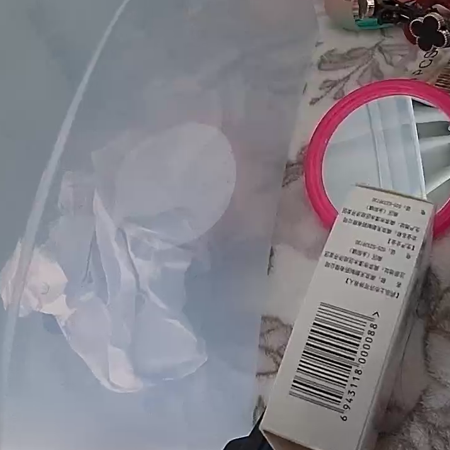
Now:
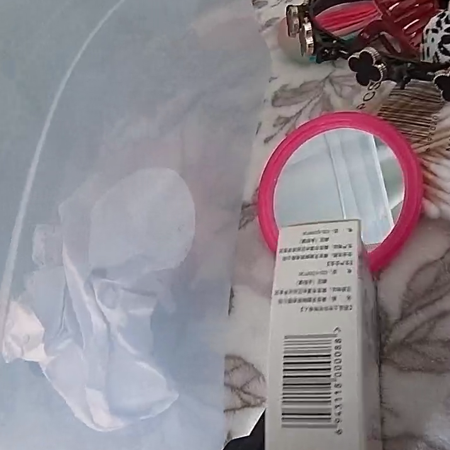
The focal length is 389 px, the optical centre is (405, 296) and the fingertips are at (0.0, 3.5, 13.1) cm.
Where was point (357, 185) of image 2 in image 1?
[409, 154]
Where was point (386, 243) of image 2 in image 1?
[445, 211]
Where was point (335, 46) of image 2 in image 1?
[397, 10]
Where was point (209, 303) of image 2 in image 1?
[247, 261]
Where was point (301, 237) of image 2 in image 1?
[369, 203]
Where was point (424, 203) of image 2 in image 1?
out of view
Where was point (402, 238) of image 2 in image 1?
out of view
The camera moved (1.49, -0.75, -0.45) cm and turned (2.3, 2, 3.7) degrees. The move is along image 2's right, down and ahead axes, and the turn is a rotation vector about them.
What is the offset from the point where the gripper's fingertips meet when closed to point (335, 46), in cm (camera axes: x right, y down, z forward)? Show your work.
In image 1: (397, 10)
Lens distortion: too large to triangulate
Depth by eye ≈ 19.8 cm
Right of the camera ≈ -4.2 cm
Down from the camera ≈ -15.2 cm
Offset = (right, down, depth) - fingertips = (-4.2, -15.2, 19.8) - (0.0, 3.5, 13.1) = (-4.2, -18.7, 6.7) cm
Is that point where the fingertips would close? no
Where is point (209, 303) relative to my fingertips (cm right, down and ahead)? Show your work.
In image 1: (247, 261)
Lens distortion: too large to triangulate
Depth by eye ≈ 16.0 cm
Right of the camera ≈ -8.9 cm
Down from the camera ≈ 0.3 cm
Offset = (right, down, depth) - fingertips = (-8.9, 0.3, 16.0) - (0.0, 3.5, 13.1) = (-8.9, -3.2, 2.9) cm
Is that point where the fingertips would close? no
